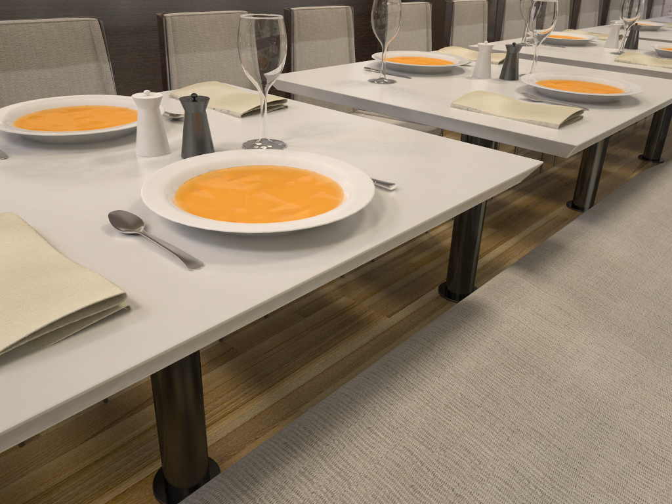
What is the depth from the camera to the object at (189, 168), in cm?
82.2
